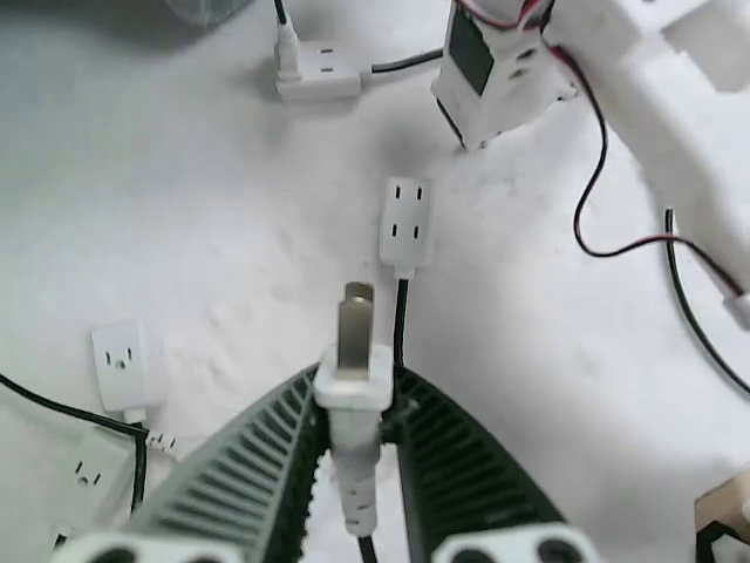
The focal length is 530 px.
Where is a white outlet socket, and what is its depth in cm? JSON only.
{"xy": [406, 223], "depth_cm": 29.8}
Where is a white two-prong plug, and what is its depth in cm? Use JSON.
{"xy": [352, 366], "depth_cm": 11.3}
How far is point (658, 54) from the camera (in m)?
0.149
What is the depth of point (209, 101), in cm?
31.1
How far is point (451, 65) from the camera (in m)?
0.238
